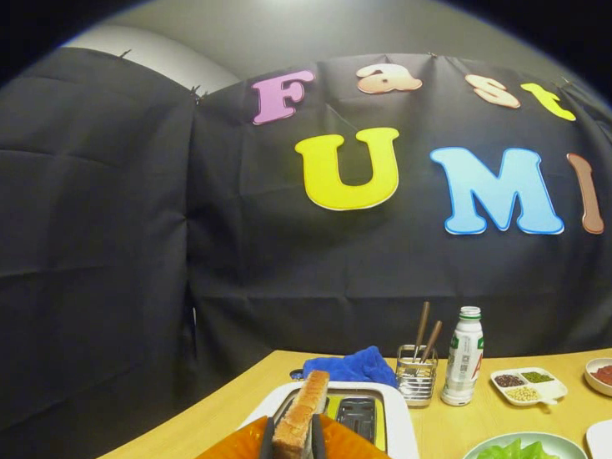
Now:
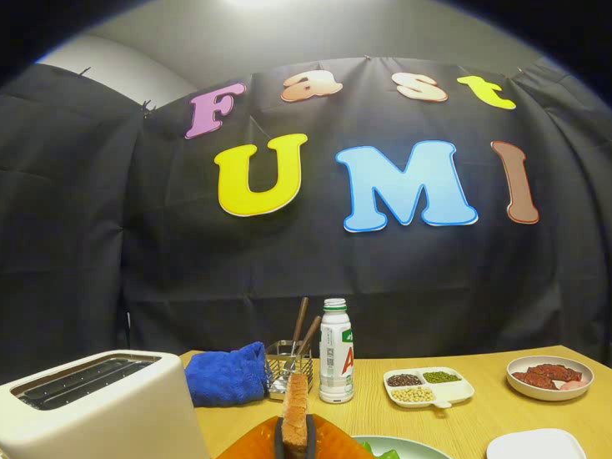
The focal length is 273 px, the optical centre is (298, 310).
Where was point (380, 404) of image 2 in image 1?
[496, 403]
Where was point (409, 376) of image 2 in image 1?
[511, 377]
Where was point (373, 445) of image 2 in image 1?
[522, 440]
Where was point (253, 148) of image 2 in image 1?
[340, 138]
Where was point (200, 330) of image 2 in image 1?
[288, 329]
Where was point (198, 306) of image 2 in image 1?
[285, 305]
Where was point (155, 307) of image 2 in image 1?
[231, 305]
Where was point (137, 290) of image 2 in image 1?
[207, 285]
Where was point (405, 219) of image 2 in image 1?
[503, 225]
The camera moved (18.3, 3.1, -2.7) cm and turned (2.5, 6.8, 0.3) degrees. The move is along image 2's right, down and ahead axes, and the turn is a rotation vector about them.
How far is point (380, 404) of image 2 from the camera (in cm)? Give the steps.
Match in image 1: (496, 403)
Lens distortion: too large to triangulate
Depth ≈ 44.2 cm
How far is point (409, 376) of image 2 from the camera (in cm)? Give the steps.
Match in image 1: (511, 377)
Lens distortion: too large to triangulate
Depth ≈ 51.9 cm
